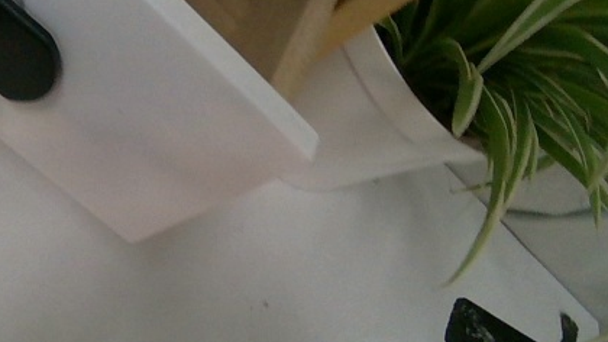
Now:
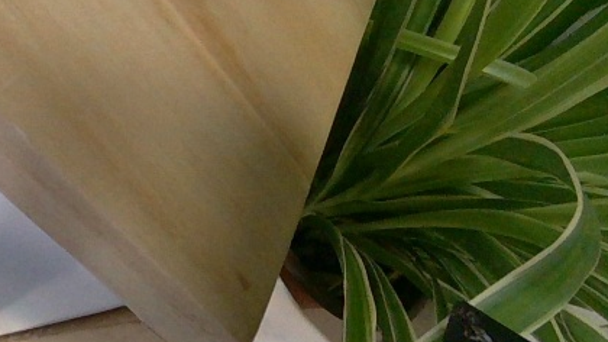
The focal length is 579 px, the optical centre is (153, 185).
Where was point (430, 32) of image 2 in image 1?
out of view
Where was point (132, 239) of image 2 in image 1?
out of view
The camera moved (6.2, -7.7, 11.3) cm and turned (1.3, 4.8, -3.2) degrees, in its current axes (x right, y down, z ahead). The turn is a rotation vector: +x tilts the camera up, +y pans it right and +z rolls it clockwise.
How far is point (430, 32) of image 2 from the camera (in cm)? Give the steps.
Same point in image 1: out of view, so can't triangulate
Depth ≈ 21.2 cm
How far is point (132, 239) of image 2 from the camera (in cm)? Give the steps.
Same point in image 1: out of view, so can't triangulate
Depth ≈ 6.2 cm
